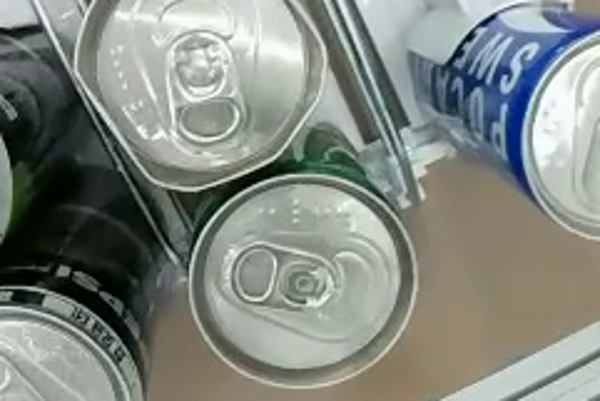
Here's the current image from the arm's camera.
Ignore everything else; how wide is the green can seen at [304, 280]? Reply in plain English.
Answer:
A gripper closing on the green can seen at [304, 280] needs an opening of about 50 millimeters.
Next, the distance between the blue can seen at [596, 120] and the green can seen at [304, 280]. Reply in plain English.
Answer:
The green can seen at [304, 280] lies at a distance from the blue can seen at [596, 120] of about 75 millimeters.
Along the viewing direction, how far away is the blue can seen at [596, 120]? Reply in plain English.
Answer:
Looking through the camera, the blue can seen at [596, 120] is about 202 millimeters away.
